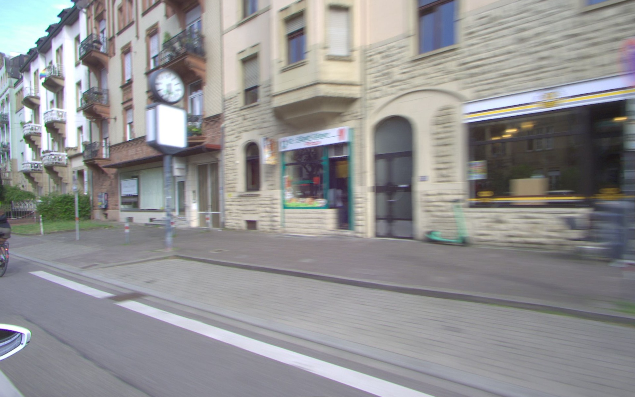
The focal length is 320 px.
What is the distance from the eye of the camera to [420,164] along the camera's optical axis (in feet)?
30.1

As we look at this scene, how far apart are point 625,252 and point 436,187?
5076mm

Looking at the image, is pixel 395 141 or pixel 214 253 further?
pixel 395 141

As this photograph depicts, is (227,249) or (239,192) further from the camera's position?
(239,192)

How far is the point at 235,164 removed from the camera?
14265mm

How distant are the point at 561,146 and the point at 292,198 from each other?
32.2 ft

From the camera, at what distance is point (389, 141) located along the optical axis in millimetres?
10057

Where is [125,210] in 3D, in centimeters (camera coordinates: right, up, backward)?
(-1266, -41, -2136)

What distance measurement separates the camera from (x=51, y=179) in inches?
1261

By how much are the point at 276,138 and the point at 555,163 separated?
33.6 feet

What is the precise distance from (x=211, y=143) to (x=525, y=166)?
13271 millimetres

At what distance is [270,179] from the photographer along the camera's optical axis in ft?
42.5

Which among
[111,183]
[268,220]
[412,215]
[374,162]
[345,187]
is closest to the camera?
[412,215]

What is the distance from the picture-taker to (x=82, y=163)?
25667 millimetres

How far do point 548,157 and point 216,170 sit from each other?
543 inches

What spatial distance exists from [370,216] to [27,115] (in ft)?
146

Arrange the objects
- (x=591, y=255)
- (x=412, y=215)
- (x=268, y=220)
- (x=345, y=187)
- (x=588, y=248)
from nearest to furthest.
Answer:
(x=591, y=255), (x=588, y=248), (x=412, y=215), (x=268, y=220), (x=345, y=187)

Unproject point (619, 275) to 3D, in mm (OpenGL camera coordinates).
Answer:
(5038, -1134, -5417)

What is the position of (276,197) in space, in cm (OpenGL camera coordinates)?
(-160, 28, -1255)

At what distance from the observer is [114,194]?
22445 mm

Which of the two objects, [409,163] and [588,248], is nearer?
[588,248]

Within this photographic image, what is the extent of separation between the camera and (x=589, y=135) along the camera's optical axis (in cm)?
762

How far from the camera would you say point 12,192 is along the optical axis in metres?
26.0
